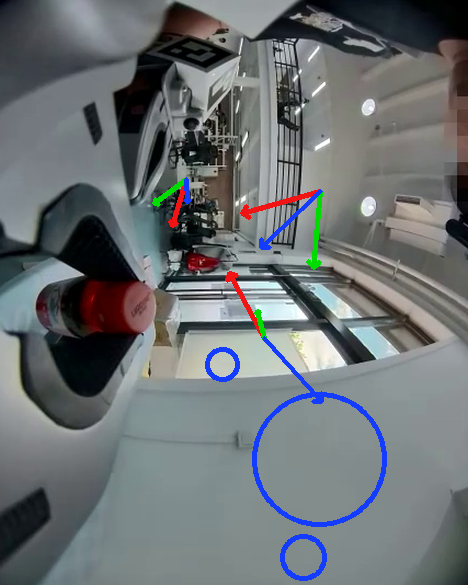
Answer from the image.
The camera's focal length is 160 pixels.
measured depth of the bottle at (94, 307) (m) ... 0.08
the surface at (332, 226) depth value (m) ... 5.20
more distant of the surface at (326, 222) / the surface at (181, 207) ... surface at (326, 222)
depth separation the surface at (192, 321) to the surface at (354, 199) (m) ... 2.71
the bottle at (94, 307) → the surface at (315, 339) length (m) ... 2.23
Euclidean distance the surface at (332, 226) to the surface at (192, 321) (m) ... 5.71
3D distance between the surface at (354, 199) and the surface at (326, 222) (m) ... 1.43
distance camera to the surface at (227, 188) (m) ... 5.53
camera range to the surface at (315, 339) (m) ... 1.93
